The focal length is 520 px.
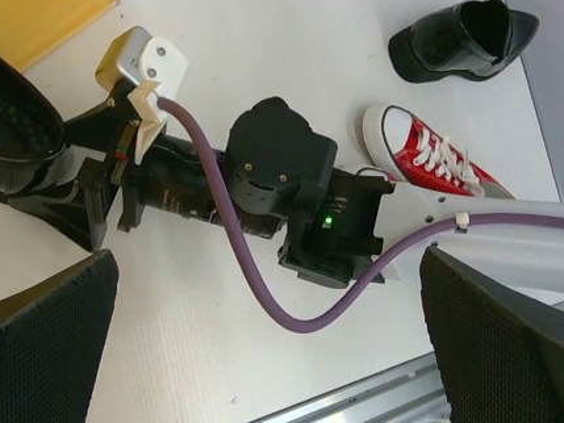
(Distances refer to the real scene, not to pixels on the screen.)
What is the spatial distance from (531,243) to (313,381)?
29.3 centimetres

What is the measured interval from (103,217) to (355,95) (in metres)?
0.385

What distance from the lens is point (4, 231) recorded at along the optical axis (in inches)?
16.41

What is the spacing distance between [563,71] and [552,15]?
99 millimetres

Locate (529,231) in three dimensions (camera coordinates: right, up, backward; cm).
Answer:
(15.4, -1.3, -32.4)

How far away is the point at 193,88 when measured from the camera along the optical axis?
529 mm

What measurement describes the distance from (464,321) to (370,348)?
493 millimetres

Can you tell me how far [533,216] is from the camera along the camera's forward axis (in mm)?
325

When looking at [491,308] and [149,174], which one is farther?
[149,174]

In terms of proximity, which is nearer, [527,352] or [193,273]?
[527,352]

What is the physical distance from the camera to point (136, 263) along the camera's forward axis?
0.466 metres

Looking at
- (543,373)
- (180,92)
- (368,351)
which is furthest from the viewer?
(368,351)

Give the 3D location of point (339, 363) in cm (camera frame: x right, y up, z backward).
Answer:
(6.1, -16.2, -55.7)

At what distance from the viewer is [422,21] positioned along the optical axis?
2.130ft

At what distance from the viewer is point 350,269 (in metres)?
0.373

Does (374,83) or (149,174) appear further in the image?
(374,83)

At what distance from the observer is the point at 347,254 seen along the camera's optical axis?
357 millimetres

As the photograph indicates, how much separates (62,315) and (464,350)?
0.291ft

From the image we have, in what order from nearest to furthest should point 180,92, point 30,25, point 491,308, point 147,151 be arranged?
1. point 491,308
2. point 147,151
3. point 30,25
4. point 180,92

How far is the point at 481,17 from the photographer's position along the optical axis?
2.177 feet

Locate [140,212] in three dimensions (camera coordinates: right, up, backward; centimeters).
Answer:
(-10.7, 0.0, -38.5)

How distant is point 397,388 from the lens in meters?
0.589

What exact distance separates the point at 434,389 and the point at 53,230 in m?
0.458
